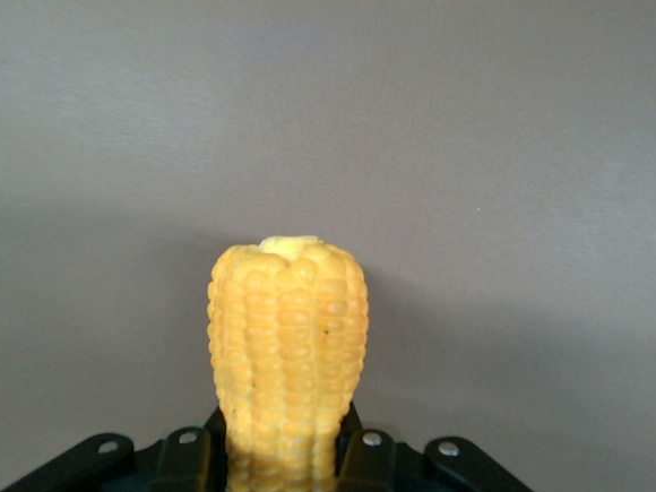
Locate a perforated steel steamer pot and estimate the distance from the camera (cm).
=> The camera can't see the perforated steel steamer pot from here.
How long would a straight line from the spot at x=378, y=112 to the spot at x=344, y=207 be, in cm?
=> The vector from the spot at x=378, y=112 to the spot at x=344, y=207 has a length of 3.8 cm.
